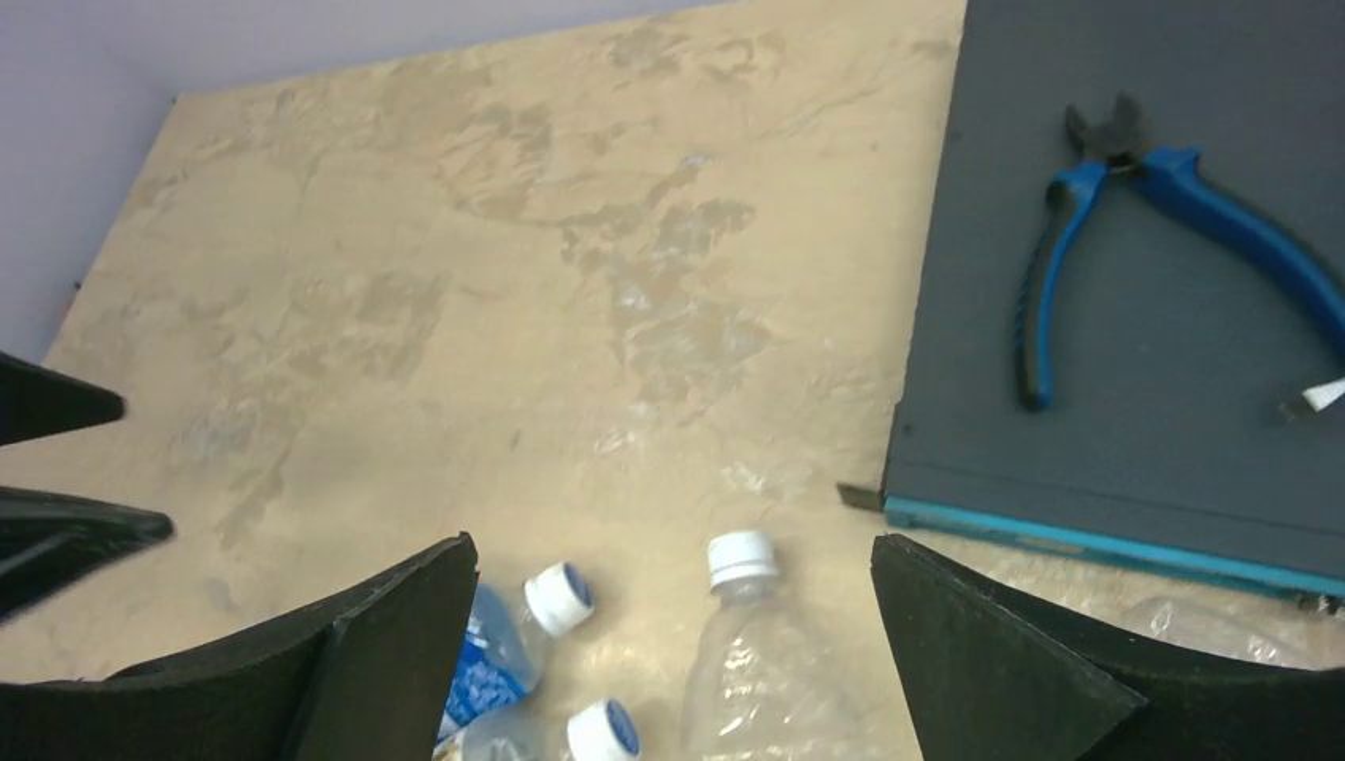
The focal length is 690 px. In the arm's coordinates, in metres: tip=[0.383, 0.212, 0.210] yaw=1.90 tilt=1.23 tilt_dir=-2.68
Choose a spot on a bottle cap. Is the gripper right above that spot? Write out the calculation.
Bottle cap: pixel (739, 554)
Spot straight below the gripper: (811, 648)
Gap right in the picture ≈ -0.025 m
Gap up in the picture ≈ 0.039 m
Picture right, in the arm's axes = (cos(yaw), sin(yaw)) = (cos(1.90), sin(1.90)) = (-0.323, 0.946)
Picture up, in the arm's axes = (-sin(yaw), cos(yaw)) = (-0.946, -0.323)
Move = gap right × picture right + gap up × picture up = -0.025 × (-0.323, 0.946) + 0.039 × (-0.946, -0.323) = (-0.029, -0.036) m
New position = tip + move = (0.383, 0.212) + (-0.029, -0.036) = (0.354, 0.176) m
Distance to move = √((-0.029)² + (-0.036)²) = 0.046 m
Lined up (within 0.02 m)? 0.046 ≥ 0.02, so no
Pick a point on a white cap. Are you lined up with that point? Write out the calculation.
White cap: pixel (557, 595)
Spot straight below the gripper: (811, 648)
Gap right in the picture ≈ -0.113 m
Gap up in the picture ≈ 0.026 m
Picture right, in the arm's axes = (cos(yaw), sin(yaw)) = (cos(1.90), sin(1.90)) = (-0.323, 0.946)
Picture up, in the arm's axes = (-sin(yaw), cos(yaw)) = (-0.946, -0.323)
Move = gap right × picture right + gap up × picture up = -0.113 × (-0.323, 0.946) + 0.026 × (-0.946, -0.323) = (0.012, -0.115) m
New position = tip + move = (0.383, 0.212) + (0.012, -0.115) = (0.395, 0.097) m
Distance to move = √(0.012² + (-0.115)²) = 0.116 m
Lined up (within 0.02 m)? 0.116 ≥ 0.02, so no
